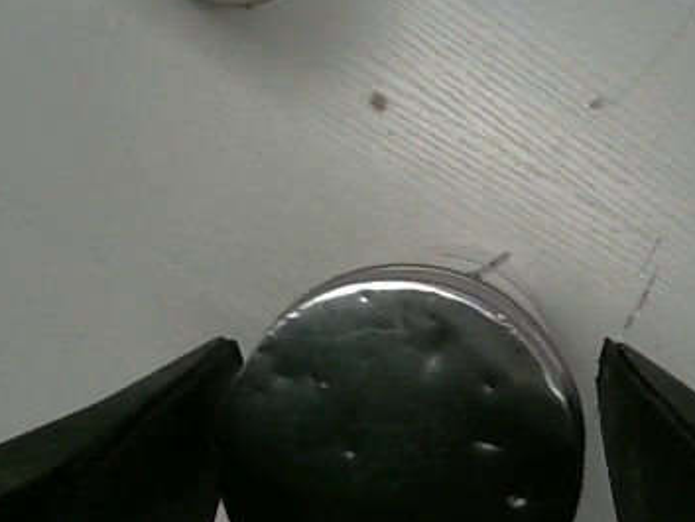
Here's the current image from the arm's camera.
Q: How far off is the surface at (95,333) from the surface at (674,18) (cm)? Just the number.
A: 22.9
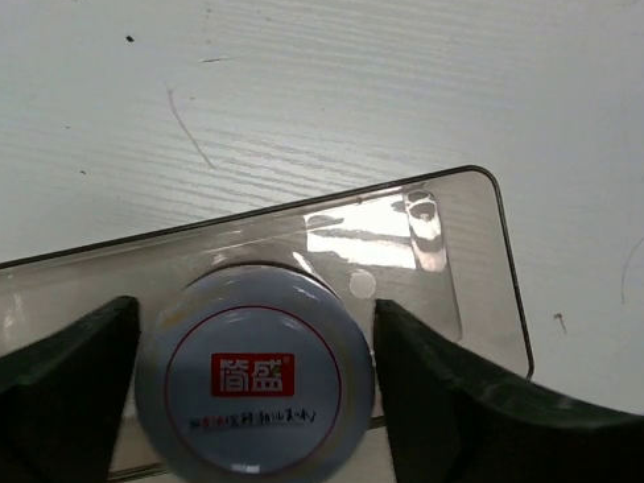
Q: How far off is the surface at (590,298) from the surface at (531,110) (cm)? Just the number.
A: 9.1
